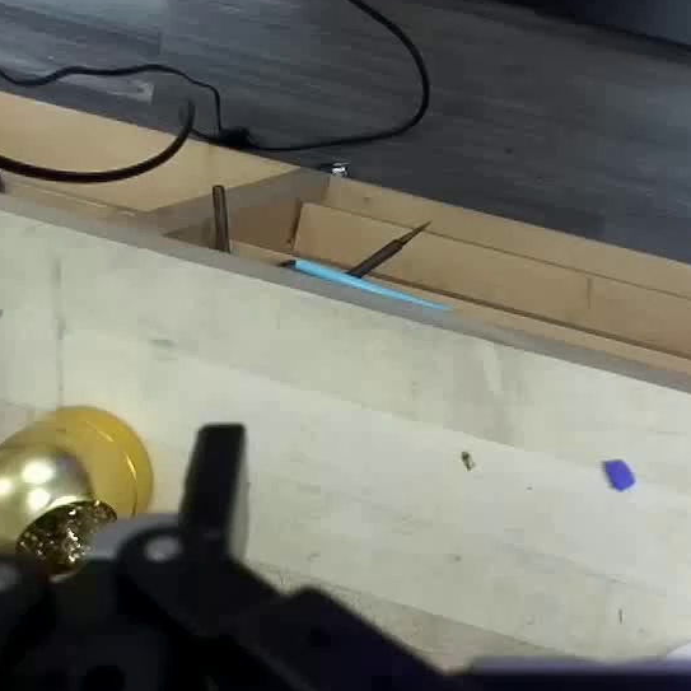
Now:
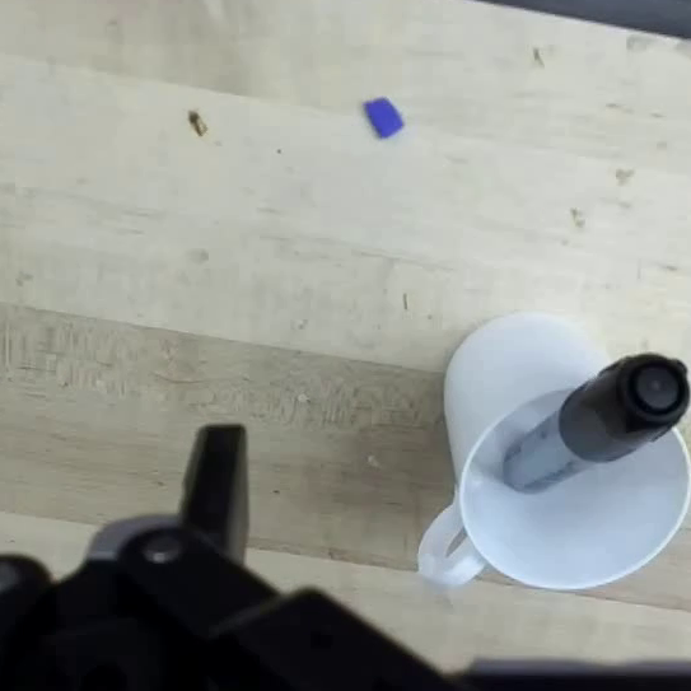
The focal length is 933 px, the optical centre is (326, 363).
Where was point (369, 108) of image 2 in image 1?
[608, 466]
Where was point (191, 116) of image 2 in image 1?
[463, 455]
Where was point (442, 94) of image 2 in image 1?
[669, 462]
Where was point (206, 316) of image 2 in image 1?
[452, 603]
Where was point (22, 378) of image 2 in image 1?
hidden
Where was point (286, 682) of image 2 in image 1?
on the gripper
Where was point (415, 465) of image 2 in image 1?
out of view
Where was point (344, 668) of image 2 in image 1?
on the gripper
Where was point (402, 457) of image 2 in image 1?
out of view
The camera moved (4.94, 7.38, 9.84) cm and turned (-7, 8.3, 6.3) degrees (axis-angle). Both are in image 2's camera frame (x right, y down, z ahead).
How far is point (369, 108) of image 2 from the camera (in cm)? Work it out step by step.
In image 1: (608, 466)
Lens distortion: small
With the camera's turn undone = (608, 466) rotated by (7, -8.3, -6.3) degrees = (468, 327)
Shift in y = 327 - 108 = 219 px
Pixels from centre = 327 - 363 = -36 px
Depth = (focal length * move down - pixels from centre * move ahead) / shift = (933 * 7.38 - (-36) * 9.84) / 219 = (6885.54 - (-354.24)) / 219 = 7239.78 / 219 = 33.1 cm
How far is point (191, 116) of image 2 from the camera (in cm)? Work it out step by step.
In image 1: (463, 455)
Lens distortion: small
With the camera's turn undone = (463, 455) rotated by (7, -8.3, -6.3) degrees = (330, 332)
Shift in y = 332 - 116 = 216 px
Pixels from centre = 332 - 363 = -31 px
Depth = (focal length * move down - pixels from centre * move ahead) / shift = (933 * 7.38 - (-31) * 9.84) / 216 = (6885.54 - (-305.04)) / 216 = 7190.58 / 216 = 33.3 cm
